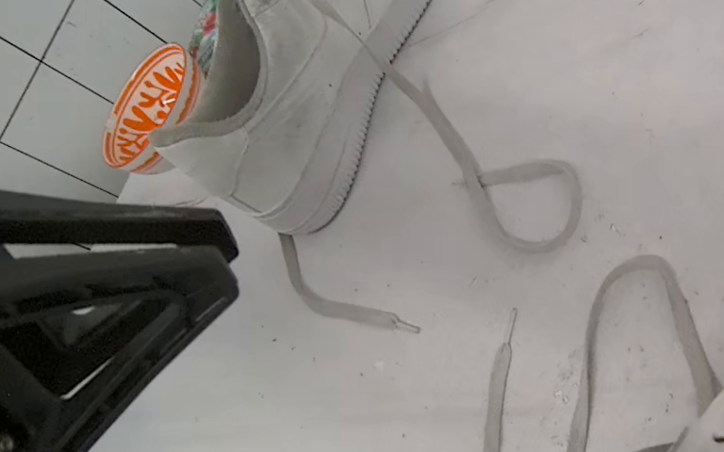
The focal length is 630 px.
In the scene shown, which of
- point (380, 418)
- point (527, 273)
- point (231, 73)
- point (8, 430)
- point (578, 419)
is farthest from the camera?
point (231, 73)

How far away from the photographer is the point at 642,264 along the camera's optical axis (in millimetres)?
285

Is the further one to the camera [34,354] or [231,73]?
[231,73]

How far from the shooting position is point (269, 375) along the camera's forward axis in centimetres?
46.0

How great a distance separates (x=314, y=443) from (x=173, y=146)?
187 millimetres

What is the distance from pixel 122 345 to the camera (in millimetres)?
187

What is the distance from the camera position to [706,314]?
0.836ft

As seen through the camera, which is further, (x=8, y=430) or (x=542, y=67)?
(x=542, y=67)

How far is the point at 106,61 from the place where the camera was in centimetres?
76.5

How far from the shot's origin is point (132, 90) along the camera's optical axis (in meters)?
0.663

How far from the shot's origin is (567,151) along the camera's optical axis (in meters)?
0.348

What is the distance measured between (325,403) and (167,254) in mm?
245

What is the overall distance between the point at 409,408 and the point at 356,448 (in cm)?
4.2

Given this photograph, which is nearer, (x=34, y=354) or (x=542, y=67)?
(x=34, y=354)

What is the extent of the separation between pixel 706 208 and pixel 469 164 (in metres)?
0.155

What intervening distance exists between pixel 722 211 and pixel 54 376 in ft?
0.855

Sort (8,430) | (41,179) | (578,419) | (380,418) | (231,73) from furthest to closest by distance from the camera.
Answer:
(41,179) > (231,73) > (380,418) > (578,419) > (8,430)

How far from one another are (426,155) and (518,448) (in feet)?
0.659

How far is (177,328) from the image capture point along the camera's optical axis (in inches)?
7.46

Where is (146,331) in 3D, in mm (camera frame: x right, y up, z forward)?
(-53, -27, 184)

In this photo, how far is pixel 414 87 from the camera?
459 millimetres

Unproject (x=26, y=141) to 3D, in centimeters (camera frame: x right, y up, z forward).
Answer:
(-31.2, 7.1, 73.7)

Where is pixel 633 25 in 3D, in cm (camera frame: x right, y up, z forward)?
(15.6, 10.8, 34.7)
